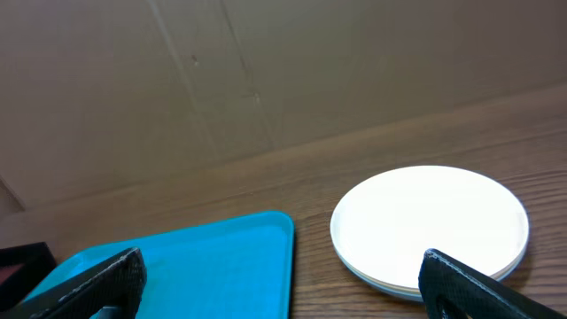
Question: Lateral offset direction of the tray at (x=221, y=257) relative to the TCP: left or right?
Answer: Should be left.

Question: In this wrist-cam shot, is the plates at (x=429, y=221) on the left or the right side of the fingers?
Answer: I'd say right.

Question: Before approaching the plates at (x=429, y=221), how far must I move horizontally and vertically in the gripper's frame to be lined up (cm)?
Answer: It's 16.5 cm right and 12.6 cm down in the gripper's frame.

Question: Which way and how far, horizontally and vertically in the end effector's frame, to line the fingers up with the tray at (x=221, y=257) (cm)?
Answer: The in-plane displacement from the gripper axis to the tray at (x=221, y=257) amounts to 8.1 cm left and 21.0 cm down.

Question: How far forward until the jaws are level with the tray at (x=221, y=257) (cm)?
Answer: 22.3 cm along the approach axis.

